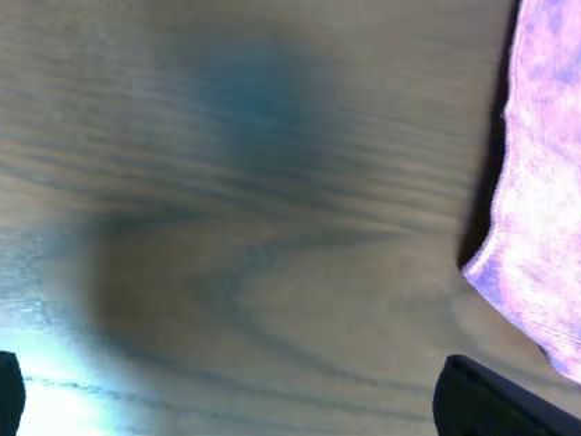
How deep is the cloth at <566, 268> relative to the fingertips, in the gripper's pointing direction?

Approximately 5.2 in.

In the left-right direction, how far is the cloth at <566, 268> from the fingers?

7.2 in right.

